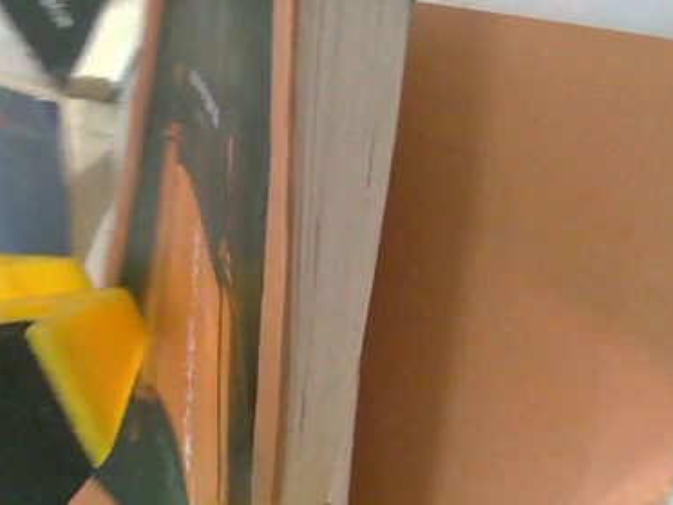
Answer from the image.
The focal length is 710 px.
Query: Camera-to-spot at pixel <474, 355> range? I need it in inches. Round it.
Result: 6
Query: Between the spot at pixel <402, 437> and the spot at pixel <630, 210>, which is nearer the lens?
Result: spot at pixel <630, 210>
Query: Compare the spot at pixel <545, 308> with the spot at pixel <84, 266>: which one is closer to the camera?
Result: spot at pixel <545, 308>
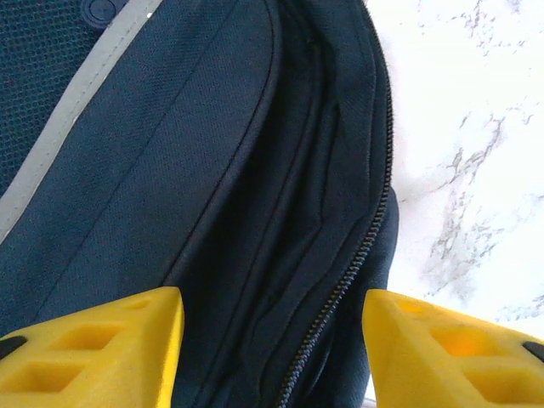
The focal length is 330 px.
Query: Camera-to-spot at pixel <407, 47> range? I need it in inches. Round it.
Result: 8
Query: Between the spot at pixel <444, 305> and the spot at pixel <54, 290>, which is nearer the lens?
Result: spot at pixel <54, 290>
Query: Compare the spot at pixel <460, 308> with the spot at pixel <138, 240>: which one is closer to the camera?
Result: spot at pixel <138, 240>
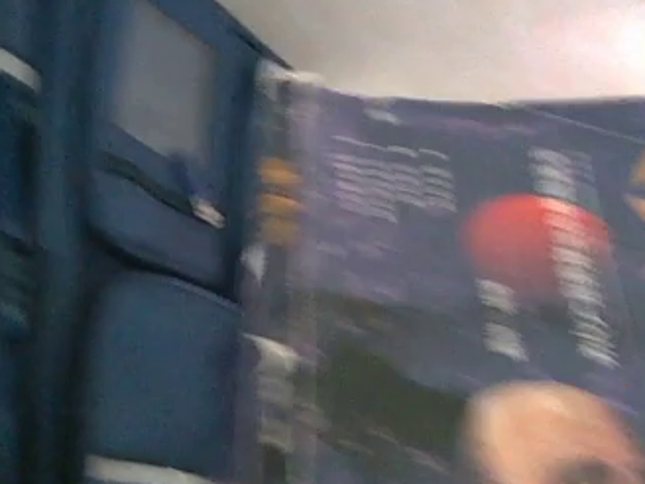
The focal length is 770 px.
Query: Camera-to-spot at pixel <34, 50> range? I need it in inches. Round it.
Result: 14
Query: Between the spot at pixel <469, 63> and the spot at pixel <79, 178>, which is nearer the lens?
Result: spot at pixel <79, 178>
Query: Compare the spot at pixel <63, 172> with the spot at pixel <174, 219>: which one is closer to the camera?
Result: spot at pixel <63, 172>
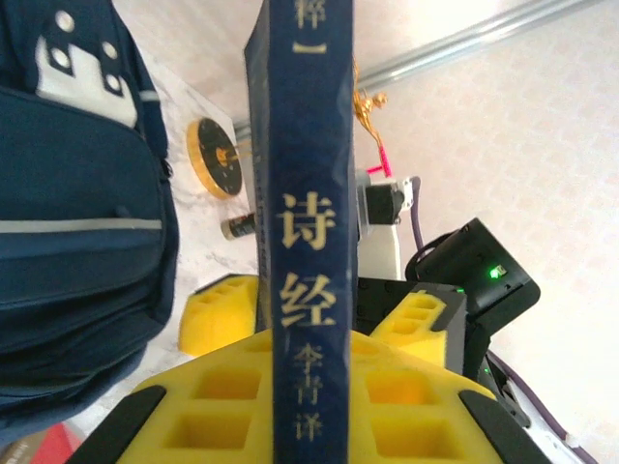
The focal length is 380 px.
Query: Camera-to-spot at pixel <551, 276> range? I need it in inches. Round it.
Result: 26
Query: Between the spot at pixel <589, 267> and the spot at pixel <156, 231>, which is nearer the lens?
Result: spot at pixel <156, 231>
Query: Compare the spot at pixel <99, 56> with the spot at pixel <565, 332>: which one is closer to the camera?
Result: spot at pixel <99, 56>
